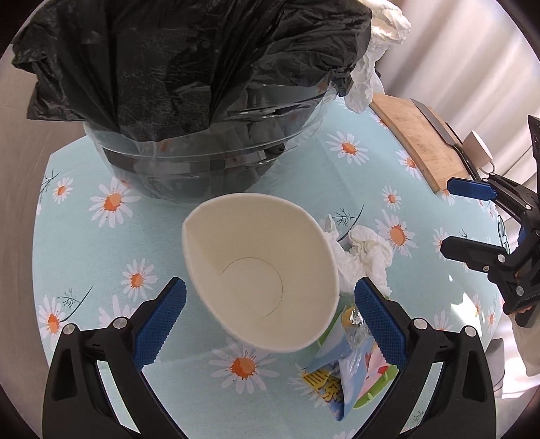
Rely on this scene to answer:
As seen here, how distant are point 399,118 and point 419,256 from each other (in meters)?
0.285

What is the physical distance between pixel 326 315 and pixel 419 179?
31.5cm

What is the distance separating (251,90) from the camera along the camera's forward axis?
0.235 feet

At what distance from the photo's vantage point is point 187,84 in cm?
6.3

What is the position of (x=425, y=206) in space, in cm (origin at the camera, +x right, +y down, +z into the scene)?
(23.7, -2.0, 25.6)

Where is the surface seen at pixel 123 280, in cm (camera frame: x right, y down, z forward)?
(-13.1, 5.4, 14.9)

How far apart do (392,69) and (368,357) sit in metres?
1.202

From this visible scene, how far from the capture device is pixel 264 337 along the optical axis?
0.283 feet

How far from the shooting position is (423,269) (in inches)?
8.23

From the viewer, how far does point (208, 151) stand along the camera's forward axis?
10.7 cm

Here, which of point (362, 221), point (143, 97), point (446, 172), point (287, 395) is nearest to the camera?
point (143, 97)

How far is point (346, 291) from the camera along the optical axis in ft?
0.505

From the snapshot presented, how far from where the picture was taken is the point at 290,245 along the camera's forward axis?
0.116 metres

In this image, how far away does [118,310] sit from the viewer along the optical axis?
0.136 meters

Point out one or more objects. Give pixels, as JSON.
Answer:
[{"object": "tipped white paper cup", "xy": [260, 275]}, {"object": "black-lined clear bin", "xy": [188, 111]}]

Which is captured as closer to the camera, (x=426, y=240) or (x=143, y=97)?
(x=143, y=97)

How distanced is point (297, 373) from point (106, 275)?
19.2cm

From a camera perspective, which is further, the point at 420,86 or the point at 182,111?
the point at 420,86
